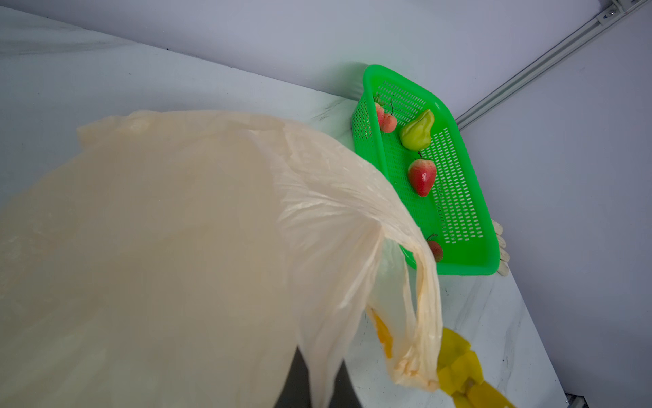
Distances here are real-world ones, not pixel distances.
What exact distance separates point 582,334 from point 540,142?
441 millimetres

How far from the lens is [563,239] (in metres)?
0.564

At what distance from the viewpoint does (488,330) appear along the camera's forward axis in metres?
0.476

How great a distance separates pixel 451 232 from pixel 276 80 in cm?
45.9

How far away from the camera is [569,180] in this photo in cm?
55.4

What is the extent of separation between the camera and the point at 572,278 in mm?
552

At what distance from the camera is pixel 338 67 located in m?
0.474

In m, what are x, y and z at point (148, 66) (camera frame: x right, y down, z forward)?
(-0.246, -0.180, 0.327)

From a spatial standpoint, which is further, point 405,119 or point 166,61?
point 405,119

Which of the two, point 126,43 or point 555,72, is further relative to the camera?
point 555,72

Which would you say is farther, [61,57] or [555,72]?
[555,72]

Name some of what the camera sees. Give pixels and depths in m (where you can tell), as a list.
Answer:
- green basket (469, 269): 0.370 m
- small red fruit (435, 249)

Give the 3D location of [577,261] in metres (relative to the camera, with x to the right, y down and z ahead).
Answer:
(0.611, 0.134, 0.543)

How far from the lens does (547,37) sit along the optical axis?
0.524 metres

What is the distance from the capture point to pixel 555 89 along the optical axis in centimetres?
57.1

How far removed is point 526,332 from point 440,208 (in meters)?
0.349

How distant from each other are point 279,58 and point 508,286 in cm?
71.9

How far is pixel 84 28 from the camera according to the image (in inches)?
12.59
